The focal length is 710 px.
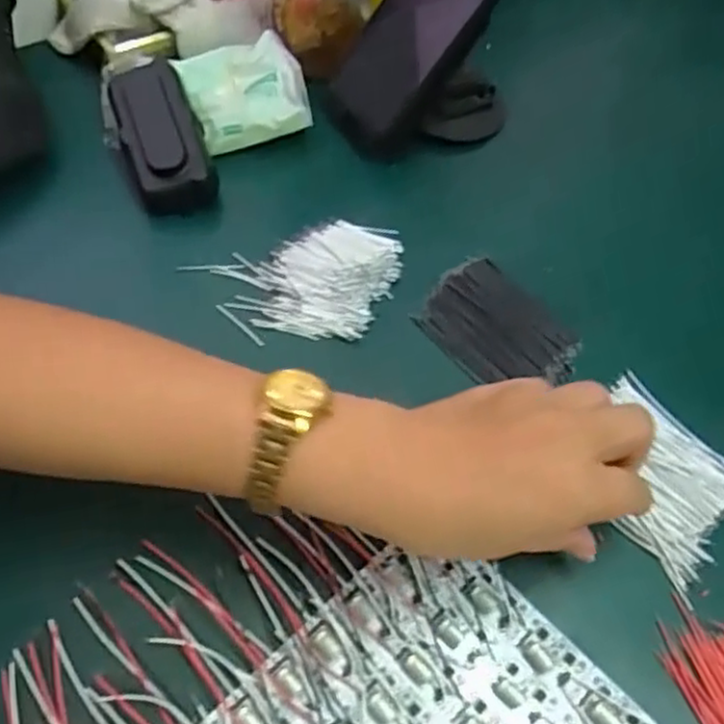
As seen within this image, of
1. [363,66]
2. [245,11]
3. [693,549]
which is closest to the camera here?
[693,549]

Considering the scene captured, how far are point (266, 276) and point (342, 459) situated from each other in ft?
0.62

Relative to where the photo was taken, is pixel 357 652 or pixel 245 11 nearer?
pixel 357 652

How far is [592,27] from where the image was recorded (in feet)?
2.53

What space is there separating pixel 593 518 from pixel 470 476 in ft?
0.18

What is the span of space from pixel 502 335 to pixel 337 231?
4.93 inches

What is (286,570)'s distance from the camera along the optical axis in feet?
1.10

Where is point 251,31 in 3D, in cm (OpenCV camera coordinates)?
(-8.4, -25.3, 54.6)

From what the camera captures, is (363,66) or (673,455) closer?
(673,455)

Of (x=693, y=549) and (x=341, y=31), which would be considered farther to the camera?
(x=341, y=31)

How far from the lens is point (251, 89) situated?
1.601 ft

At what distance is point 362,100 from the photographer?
1.653ft

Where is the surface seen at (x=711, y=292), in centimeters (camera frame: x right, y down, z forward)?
(39.6, -7.9, 81.0)

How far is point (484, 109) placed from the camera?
1.747 ft

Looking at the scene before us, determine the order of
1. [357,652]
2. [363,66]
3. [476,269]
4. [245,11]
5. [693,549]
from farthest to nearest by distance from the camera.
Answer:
1. [245,11]
2. [363,66]
3. [476,269]
4. [693,549]
5. [357,652]

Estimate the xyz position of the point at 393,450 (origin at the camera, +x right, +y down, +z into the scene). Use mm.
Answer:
(12, 35, 284)

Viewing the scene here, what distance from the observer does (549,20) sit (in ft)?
2.56

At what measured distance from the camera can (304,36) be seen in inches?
20.30

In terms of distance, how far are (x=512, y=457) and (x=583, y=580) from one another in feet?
0.34

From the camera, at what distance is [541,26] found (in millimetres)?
784

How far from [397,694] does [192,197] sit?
316 millimetres

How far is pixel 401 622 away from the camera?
0.33m

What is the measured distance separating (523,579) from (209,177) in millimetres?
303
